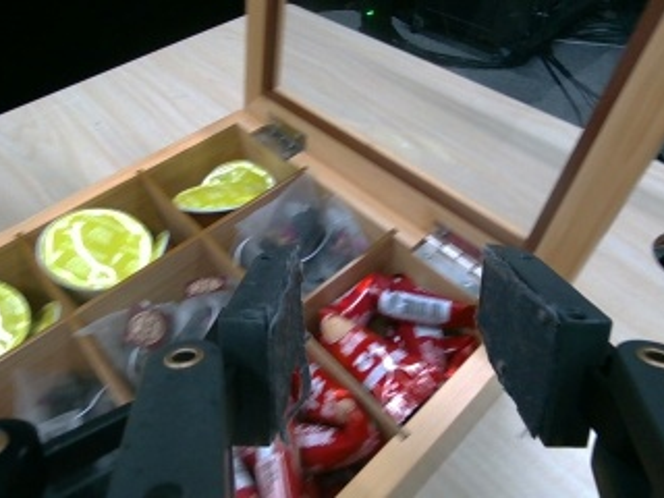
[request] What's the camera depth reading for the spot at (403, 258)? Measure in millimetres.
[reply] 222 millimetres
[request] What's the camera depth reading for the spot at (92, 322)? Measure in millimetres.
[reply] 210 millimetres
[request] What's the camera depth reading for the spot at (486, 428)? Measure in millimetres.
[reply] 231 millimetres
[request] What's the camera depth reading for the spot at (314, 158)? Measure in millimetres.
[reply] 265 millimetres
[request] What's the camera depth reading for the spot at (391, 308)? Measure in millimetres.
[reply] 210 millimetres
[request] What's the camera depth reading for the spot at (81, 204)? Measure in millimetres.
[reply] 255 millimetres
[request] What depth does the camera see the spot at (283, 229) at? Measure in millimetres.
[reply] 237 millimetres
